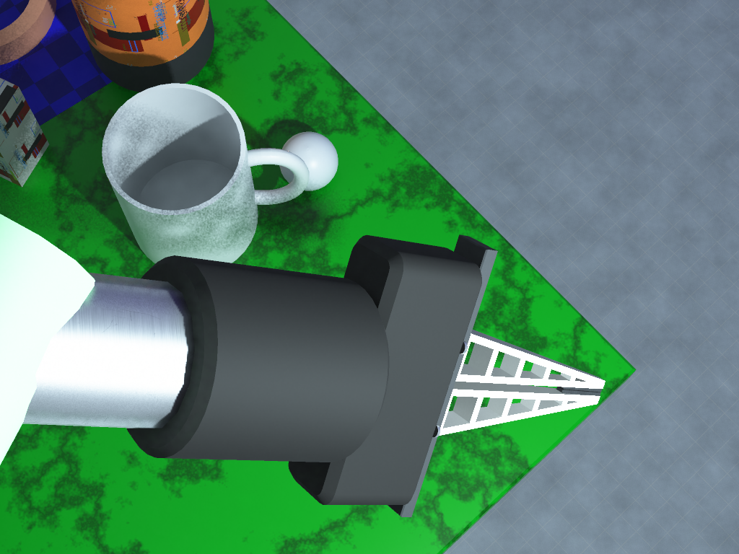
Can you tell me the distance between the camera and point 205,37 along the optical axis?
893 millimetres

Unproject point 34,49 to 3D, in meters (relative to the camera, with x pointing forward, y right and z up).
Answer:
(0.921, -0.238, 0.162)

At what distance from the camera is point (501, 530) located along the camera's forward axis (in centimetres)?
168.2

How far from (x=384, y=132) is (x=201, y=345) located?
1.713 feet

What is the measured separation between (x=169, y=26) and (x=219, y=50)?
89 mm

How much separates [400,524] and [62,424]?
0.450m

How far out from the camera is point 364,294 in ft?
1.481

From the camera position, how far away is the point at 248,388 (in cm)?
40.7

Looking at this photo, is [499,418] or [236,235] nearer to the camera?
[499,418]

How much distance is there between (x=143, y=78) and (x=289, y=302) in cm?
50.5

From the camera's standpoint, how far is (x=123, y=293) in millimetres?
400

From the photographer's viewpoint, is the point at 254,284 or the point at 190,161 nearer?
the point at 254,284

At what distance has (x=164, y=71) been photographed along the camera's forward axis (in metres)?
0.885

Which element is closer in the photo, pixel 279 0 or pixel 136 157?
pixel 136 157

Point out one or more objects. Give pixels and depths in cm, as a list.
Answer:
- mug (186, 169): 89.0 cm

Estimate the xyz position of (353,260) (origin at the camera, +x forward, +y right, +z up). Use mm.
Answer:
(467, -6, 6)

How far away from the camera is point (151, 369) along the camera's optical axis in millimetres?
397

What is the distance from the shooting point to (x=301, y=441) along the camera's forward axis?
43.2 centimetres
